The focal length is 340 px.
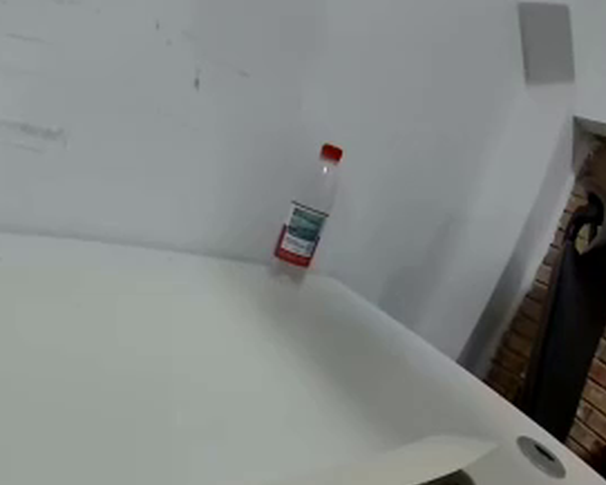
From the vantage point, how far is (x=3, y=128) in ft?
1.20

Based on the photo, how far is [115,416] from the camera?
0.567 feet

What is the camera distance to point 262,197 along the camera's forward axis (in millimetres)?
618

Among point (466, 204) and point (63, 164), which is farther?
point (466, 204)

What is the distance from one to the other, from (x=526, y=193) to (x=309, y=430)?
98.7cm

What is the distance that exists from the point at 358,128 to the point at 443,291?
613 millimetres

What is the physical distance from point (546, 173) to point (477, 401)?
2.668 feet

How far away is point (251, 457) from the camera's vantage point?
0.592ft

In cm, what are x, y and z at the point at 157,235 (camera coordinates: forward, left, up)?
(52.9, 23.4, 1.8)

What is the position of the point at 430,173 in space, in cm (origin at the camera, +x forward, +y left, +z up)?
(84.8, -31.5, 18.1)

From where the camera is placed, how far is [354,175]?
71.8 centimetres

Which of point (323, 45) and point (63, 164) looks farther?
point (323, 45)

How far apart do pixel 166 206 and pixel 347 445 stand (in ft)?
1.48

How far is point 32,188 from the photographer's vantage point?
406 millimetres

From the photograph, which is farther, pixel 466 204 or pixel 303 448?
pixel 466 204

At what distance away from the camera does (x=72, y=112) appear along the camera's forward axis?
415 mm

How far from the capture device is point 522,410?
507mm

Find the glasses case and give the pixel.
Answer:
[405, 477]
